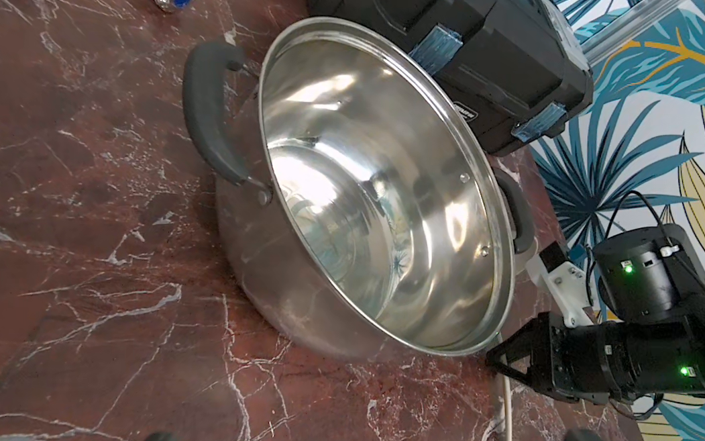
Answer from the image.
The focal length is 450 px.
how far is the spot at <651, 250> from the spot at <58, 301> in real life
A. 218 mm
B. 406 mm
B
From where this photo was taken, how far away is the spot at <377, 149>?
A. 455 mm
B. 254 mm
A
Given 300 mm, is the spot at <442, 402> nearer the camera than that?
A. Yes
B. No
B
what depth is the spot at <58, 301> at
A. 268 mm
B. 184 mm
A
